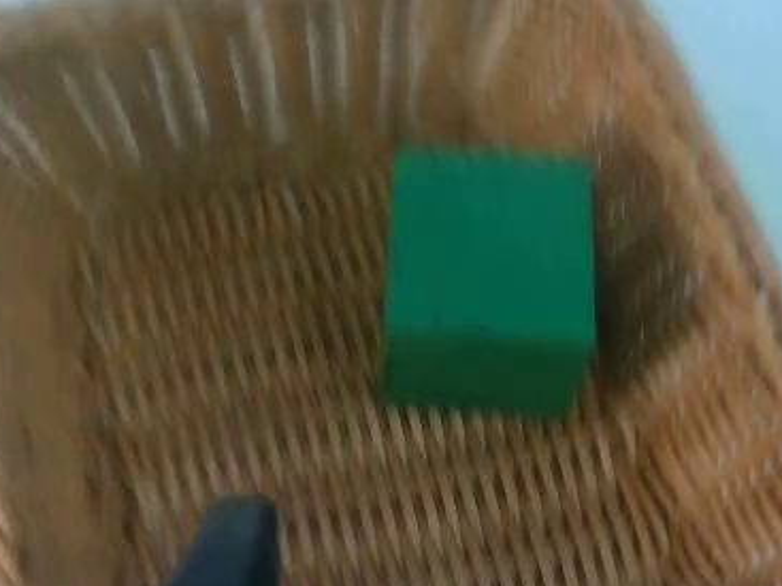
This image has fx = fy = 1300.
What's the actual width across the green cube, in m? 0.048 m
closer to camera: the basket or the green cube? The green cube
